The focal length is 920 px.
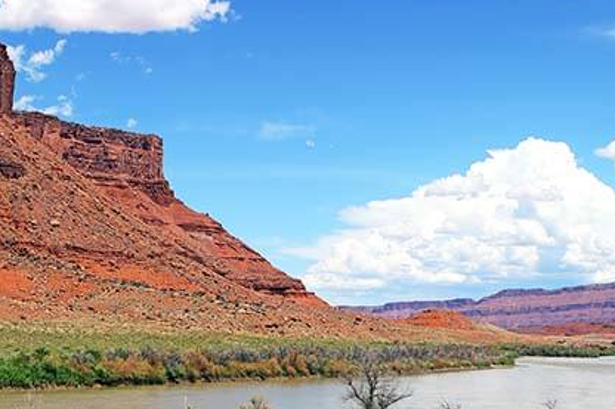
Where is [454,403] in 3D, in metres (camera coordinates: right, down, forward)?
(7.29, 9.95, 46.32)

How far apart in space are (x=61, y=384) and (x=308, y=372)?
22.4 m

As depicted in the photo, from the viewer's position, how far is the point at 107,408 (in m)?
34.6

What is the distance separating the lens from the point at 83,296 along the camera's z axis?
245ft

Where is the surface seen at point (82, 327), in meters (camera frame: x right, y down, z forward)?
(-16.06, 8.74, 65.04)

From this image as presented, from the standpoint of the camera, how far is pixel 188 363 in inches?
2039

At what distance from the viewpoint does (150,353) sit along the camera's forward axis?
2020 inches

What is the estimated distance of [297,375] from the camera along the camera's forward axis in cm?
6049

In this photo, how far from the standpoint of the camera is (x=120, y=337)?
6211 centimetres

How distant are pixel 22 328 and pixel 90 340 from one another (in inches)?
185

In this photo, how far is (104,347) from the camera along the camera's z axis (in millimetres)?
54601

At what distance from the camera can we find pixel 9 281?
70.0 metres

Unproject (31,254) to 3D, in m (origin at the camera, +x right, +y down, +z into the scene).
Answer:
(-23.45, 4.28, 77.50)

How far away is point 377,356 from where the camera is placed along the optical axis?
245 feet
